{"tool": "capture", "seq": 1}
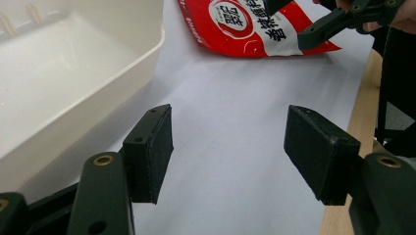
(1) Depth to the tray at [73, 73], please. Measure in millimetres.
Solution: Roughly 191mm.
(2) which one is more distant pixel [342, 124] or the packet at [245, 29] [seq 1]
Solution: the packet at [245, 29]
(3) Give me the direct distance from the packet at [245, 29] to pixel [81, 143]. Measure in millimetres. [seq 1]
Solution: Roughly 240mm in a straight line.
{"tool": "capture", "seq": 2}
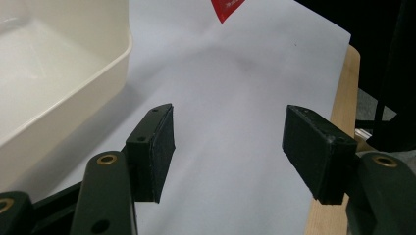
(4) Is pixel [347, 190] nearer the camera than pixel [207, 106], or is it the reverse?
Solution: That's pixel [347, 190].
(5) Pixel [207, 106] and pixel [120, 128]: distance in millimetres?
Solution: Close to 85mm.
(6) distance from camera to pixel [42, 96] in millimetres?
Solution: 173mm or so.
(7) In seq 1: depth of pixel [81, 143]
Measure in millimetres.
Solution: Somewhere near 162mm.
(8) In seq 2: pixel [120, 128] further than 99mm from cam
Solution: Yes
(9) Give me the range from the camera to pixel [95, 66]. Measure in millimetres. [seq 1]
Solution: 201mm or so.
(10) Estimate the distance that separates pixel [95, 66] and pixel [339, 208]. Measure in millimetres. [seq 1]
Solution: Around 263mm.
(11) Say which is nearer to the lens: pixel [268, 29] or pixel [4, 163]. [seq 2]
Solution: It looks like pixel [4, 163] is nearer.
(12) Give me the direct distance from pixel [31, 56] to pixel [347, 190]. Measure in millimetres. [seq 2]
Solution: About 250mm, straight-line.
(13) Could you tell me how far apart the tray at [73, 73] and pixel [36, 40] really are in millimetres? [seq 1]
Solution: I'd say 52mm.
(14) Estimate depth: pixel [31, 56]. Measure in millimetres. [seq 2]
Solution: I'd say 189mm.
